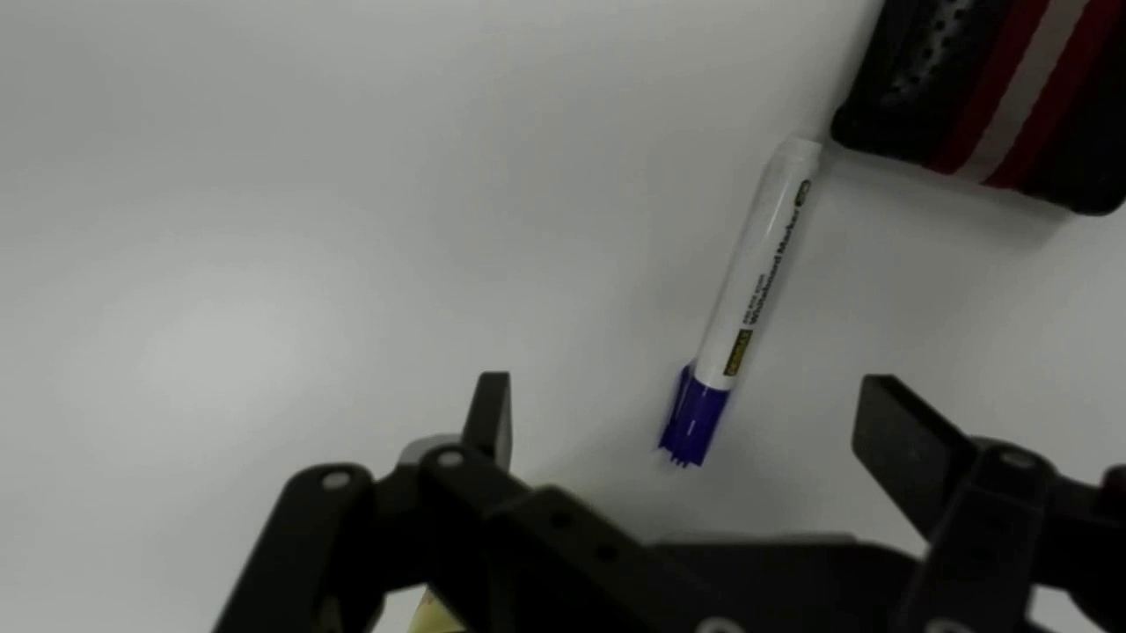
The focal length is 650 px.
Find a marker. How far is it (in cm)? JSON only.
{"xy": [709, 376], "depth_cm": 24.7}
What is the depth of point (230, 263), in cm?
26.4
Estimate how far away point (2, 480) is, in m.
0.319
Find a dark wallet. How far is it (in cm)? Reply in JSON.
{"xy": [987, 98], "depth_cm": 19.0}
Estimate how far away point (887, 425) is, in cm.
14.6
